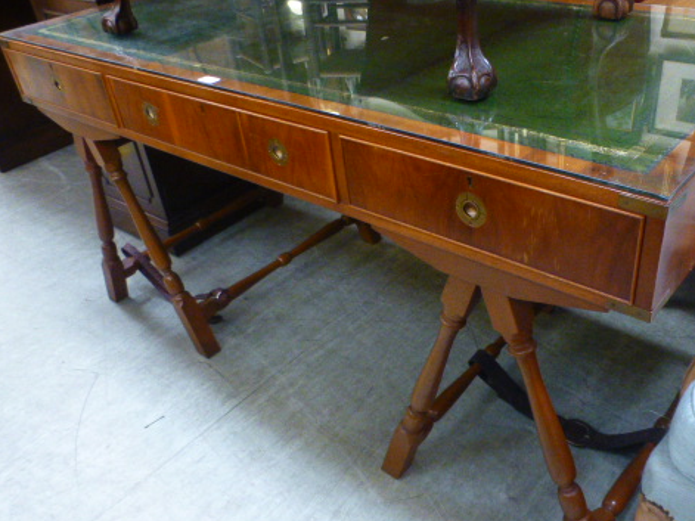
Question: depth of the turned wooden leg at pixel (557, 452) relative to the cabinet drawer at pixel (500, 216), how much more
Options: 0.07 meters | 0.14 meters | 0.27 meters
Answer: 0.27 meters

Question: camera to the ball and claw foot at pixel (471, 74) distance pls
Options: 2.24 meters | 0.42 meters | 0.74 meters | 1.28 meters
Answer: 1.28 meters

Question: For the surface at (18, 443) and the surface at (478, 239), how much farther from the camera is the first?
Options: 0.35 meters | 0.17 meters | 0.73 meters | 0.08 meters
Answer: 0.73 meters

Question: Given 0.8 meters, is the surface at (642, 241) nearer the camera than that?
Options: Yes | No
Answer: No

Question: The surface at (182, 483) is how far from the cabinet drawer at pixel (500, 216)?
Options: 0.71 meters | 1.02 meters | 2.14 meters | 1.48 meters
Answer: 1.02 meters

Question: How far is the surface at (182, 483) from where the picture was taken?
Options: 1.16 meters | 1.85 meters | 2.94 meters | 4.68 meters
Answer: 1.85 meters

